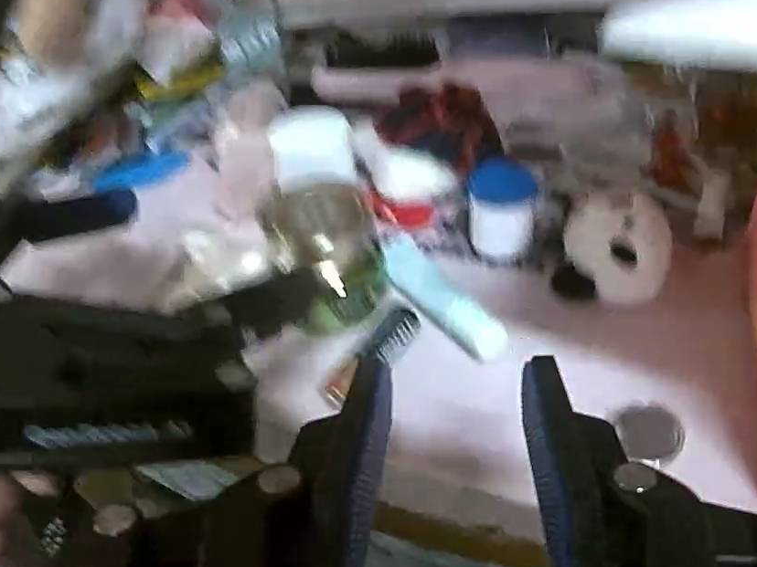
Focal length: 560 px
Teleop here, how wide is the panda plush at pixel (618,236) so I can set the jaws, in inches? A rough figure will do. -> The panda plush at pixel (618,236): about 2 in.
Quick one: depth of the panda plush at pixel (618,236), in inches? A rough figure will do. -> It's 9 in away.
